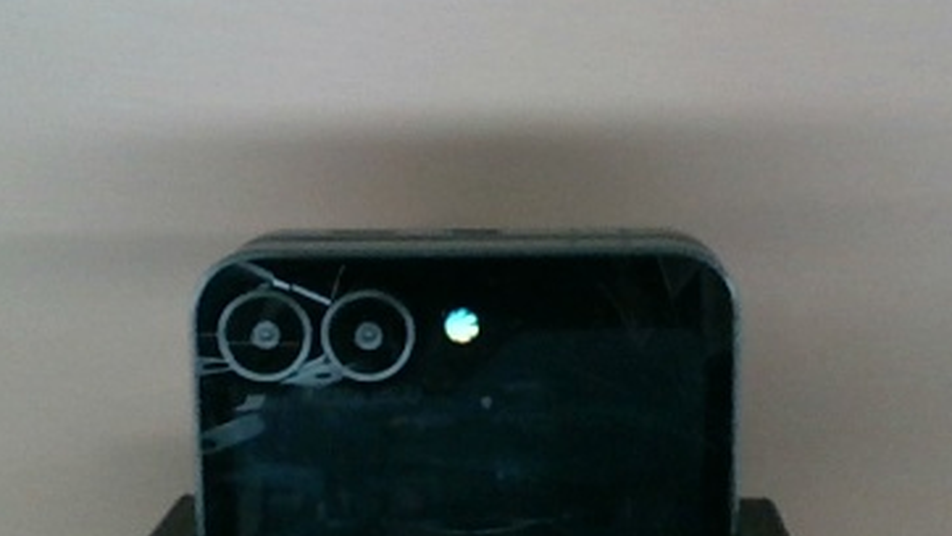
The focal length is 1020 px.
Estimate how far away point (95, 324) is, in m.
0.213
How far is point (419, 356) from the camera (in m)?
0.136
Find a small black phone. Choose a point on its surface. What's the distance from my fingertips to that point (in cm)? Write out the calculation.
Where the fingertips would meet: at (475, 535), depth ≈ 16.4 cm
Small black phone: at (469, 429), depth ≈ 13.6 cm
Ahead = object depth − fingertip depth = 13.6 − 16.4 = -2.8 cm
Right of the fingertips ≈ 0.1 cm
Down from the fingertips ≈ -2.5 cm
Total distance = √(ahead² + right² + down²) = √((-2.8)² + 0.1² + (-2.5)²) = 3.8 cm
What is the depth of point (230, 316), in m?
0.135
